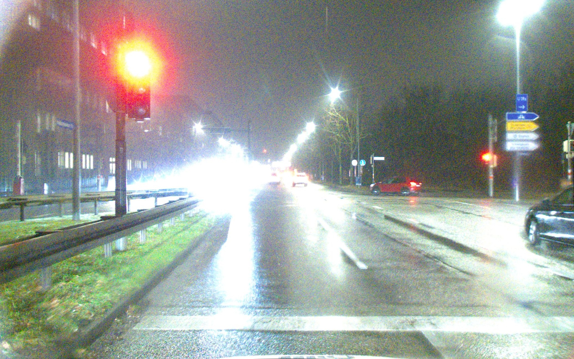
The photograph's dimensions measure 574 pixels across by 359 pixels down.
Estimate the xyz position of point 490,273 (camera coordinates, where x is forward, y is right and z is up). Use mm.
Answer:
(7875, 3247, -1513)

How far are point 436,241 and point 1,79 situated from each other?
4287 cm

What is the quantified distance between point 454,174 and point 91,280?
1991 inches

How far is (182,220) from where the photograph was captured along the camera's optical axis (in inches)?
534

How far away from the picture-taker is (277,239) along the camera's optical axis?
38.3 ft

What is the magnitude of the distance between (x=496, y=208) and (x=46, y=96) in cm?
4546

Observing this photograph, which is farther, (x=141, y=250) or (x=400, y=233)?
(x=400, y=233)

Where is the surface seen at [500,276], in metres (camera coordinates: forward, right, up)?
(7.62, 3.29, -1.50)

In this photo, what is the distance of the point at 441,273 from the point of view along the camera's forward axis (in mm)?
7861

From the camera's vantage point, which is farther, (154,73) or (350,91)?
(350,91)

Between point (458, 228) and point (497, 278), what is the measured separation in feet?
23.0

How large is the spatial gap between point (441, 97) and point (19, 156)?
5349 centimetres

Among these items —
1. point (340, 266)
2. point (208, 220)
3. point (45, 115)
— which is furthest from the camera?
point (45, 115)

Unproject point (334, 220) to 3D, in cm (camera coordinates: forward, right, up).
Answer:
(1657, 145, -142)

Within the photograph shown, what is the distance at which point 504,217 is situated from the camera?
17678 millimetres

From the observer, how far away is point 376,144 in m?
46.2

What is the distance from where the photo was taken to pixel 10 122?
4279 centimetres

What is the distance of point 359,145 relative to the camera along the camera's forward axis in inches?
2083

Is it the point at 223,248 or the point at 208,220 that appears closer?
the point at 223,248

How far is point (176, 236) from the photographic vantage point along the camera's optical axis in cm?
1024

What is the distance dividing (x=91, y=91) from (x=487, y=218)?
56.9 m

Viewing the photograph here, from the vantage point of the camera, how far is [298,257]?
9.31 m

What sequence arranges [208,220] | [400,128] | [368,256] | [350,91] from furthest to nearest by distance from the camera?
[400,128] → [350,91] → [208,220] → [368,256]
